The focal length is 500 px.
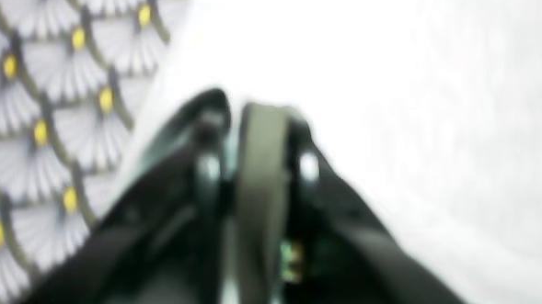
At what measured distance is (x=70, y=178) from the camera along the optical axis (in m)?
0.186

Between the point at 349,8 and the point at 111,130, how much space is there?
0.112m

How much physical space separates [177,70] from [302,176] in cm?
11.8

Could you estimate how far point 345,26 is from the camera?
215 millimetres

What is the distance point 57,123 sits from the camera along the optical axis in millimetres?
188

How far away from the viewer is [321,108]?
207 millimetres

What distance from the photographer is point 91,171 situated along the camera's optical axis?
0.187 m

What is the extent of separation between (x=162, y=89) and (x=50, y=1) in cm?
5.7

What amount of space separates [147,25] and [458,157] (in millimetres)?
139

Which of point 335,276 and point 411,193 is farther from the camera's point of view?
point 411,193

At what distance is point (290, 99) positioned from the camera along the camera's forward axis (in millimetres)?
205

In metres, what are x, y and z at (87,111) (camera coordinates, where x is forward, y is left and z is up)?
(0.191, 0.071, 0.016)

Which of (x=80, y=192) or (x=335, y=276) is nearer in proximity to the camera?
(x=335, y=276)

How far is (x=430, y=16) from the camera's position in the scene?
0.222 m

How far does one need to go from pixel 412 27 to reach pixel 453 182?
2.70 inches

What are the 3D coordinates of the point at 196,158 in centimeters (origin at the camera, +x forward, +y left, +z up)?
(9.8, 1.5, -0.1)

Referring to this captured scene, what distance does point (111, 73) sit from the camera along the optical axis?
0.195m

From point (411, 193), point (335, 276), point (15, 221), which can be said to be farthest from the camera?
point (411, 193)

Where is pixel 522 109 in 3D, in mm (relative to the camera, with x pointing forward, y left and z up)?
(223, -108, 18)

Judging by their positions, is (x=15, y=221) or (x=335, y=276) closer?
(x=335, y=276)

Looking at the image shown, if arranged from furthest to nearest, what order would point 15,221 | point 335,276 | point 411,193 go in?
point 411,193 > point 15,221 > point 335,276

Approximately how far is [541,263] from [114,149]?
18.2 centimetres

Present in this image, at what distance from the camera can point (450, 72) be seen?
0.719 feet
